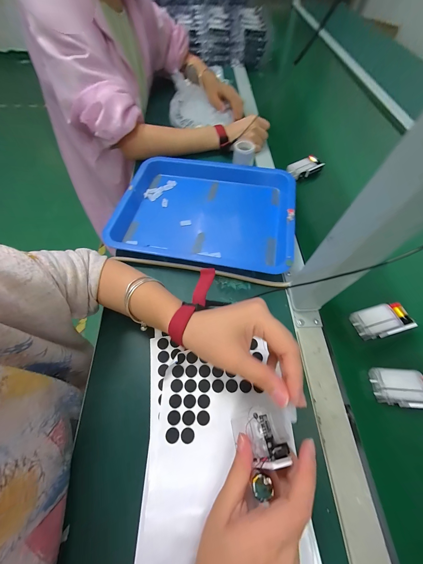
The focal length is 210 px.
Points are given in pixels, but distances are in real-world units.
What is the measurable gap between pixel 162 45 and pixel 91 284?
0.802 m

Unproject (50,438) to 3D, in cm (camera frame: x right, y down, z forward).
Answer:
(-16.4, 15.9, 21.5)

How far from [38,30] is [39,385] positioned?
0.632 meters

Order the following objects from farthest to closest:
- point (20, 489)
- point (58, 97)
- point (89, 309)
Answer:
point (58, 97) → point (89, 309) → point (20, 489)

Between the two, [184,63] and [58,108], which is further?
[184,63]

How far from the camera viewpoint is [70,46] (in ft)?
1.303

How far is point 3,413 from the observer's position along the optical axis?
182 mm

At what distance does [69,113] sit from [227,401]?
0.646 metres

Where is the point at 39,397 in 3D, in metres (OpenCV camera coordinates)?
(-0.177, 0.118, 0.217)

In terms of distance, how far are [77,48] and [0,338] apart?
1.784ft

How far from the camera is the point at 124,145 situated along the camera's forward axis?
1.642ft

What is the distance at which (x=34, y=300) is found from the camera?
21.4 cm

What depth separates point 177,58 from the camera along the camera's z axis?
0.685m

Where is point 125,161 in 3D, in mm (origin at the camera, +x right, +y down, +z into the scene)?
(-238, -335, 589)

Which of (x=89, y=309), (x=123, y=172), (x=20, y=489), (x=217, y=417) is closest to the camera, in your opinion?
(x=20, y=489)

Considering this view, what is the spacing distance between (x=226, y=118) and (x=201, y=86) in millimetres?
153

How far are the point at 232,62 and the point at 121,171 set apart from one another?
625mm

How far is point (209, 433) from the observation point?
238 mm

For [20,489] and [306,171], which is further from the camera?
[306,171]

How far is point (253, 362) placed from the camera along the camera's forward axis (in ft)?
0.570

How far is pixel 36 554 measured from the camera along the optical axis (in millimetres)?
177

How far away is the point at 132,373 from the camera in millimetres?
300
